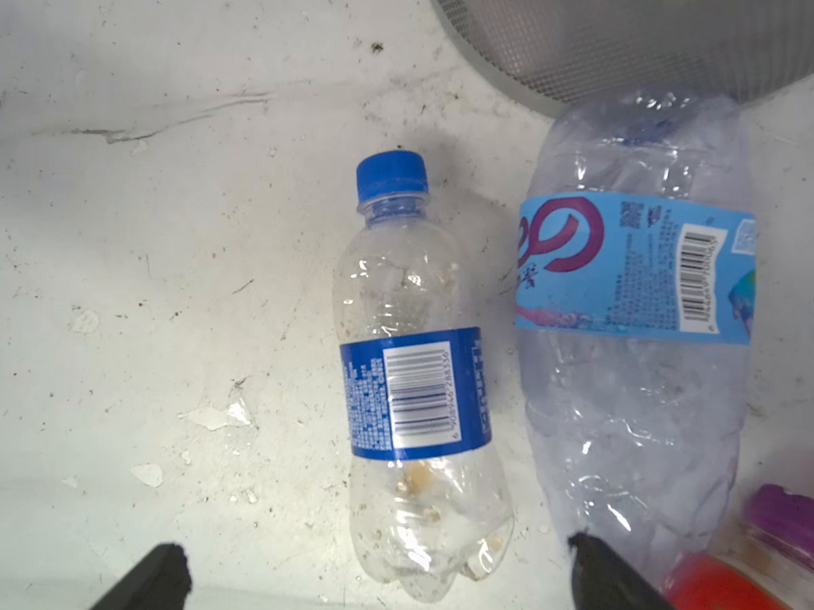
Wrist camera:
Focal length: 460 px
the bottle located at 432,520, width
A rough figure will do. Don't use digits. Five centimetres.
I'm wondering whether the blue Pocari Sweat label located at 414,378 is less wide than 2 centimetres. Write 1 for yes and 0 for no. 0
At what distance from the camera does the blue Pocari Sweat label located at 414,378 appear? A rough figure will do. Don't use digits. Sixteen centimetres.
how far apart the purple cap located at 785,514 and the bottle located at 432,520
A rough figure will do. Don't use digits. Fourteen centimetres.
